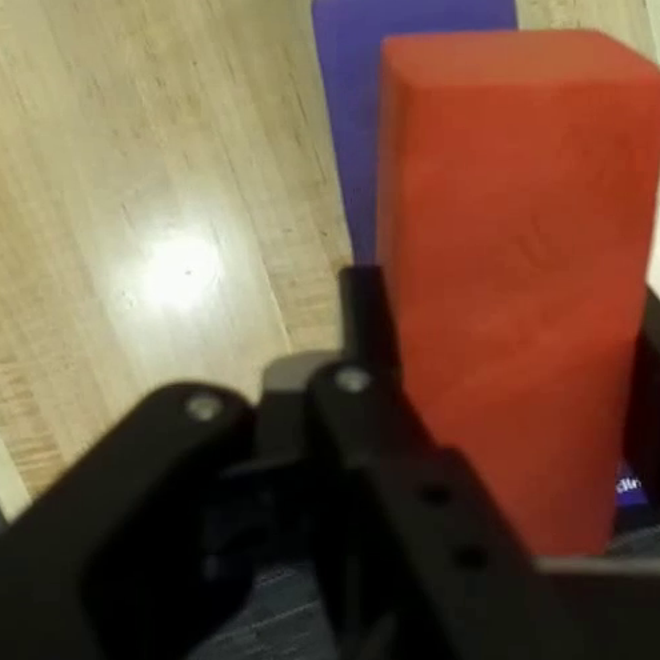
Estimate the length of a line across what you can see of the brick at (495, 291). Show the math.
Actual size ~ 3.7 cm
Edges: (387, 290), (645, 294)
Size in pixels = sqrt((645 - 387)**2 + (294 - 290)**2) = 258 px
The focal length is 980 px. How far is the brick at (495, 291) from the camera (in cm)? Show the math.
Distance = focal length * actual size / size in pixels = 980 * 3.7 / 258 = 14.1 cm
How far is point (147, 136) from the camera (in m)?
0.431
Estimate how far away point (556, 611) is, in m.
0.077
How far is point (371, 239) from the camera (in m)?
0.193
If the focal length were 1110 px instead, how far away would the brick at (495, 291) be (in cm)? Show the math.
Distance = focal length * actual size / size in pixels = 1110 * 3.7 / 258 = 15.9 cm
